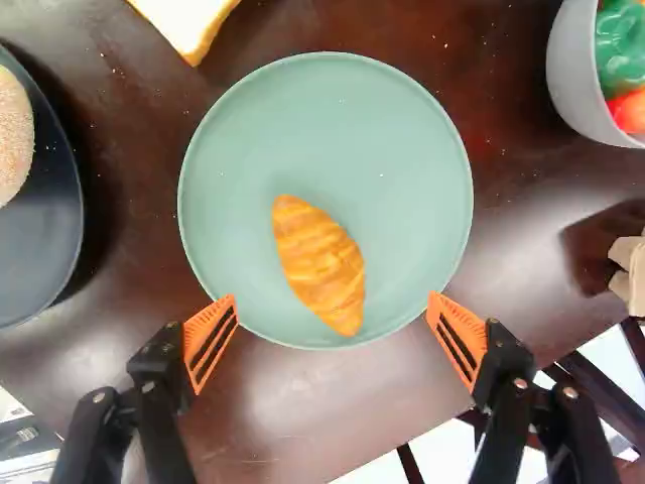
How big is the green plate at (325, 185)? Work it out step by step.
Physical size ≈ 25.6 cm
Opposite edges: (325, 52), (325, 348)
Size in pixels = 348 − 52 = 296 px
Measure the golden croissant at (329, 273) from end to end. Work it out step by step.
Physical size ≈ 11.9 cm
Opposite edges: (272, 210), (362, 309)
Size in pixels = √((362 − 272)² + (309 − 210)²) = 134 px
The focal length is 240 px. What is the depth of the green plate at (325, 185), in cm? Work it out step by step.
Distance from the camera = focal length × physical size ÷ size in pixels = 240 × 25.6 ÷ 296 = 20.8 cm
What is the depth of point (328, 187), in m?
0.208
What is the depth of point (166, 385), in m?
0.106
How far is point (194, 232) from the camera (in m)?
0.201
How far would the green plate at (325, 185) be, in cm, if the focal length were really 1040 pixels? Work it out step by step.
Distance from the camera = focal length × physical size ÷ size in pixels = 1040 × 25.6 ÷ 296 = 89.9 cm
